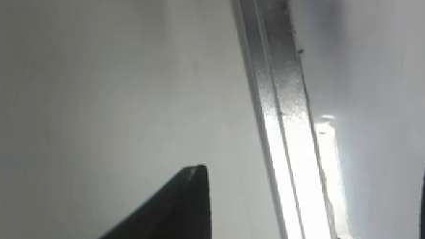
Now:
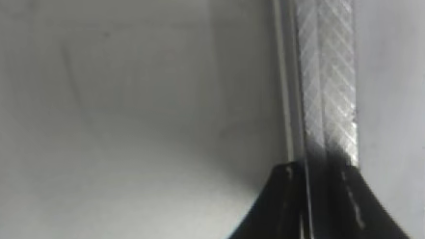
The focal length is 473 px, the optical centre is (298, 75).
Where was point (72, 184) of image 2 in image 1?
[94, 5]
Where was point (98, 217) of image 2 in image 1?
[112, 32]
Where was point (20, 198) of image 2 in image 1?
[63, 12]
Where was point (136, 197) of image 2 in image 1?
[136, 18]
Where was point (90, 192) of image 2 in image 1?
[106, 12]
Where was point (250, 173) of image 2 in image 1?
[216, 8]
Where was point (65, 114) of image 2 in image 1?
out of view
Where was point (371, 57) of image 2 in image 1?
out of view
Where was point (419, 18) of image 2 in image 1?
out of view
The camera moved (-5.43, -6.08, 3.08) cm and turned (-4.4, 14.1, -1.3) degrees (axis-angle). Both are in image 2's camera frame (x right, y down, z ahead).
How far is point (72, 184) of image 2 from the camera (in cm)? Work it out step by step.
Same point in image 1: (94, 5)
Lens distortion: small
Without the rotation = (94, 5) rotated by (4.4, -14.1, 1.3) degrees = (-67, -54)
Disparity in y = -54 - 184 = -238 px
Pixels from centre = -54 - 75 = -129 px
Depth = (focal length * move down - pixels from centre * move ahead) / disparity = (473 * (-6.08) - (-129) * 3.08) / (-238) = (-2875.84 - (-397.32)) / (-238) = -2478.52 / (-238) = 10.4 cm
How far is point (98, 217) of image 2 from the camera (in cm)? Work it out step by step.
Same point in image 1: (112, 32)
Lens distortion: small
Without the rotation = (112, 32) rotated by (4.4, -14.1, 1.3) degrees = (-42, -20)
Disparity in y = -20 - 217 = -237 px
Pixels from centre = -20 - 75 = -95 px
Depth = (focal length * move down - pixels from centre * move ahead) / disparity = (473 * (-6.08) - (-95) * 3.08) / (-237) = (-2875.84 - (-292.6)) / (-237) = -2583.24 / (-237) = 10.9 cm
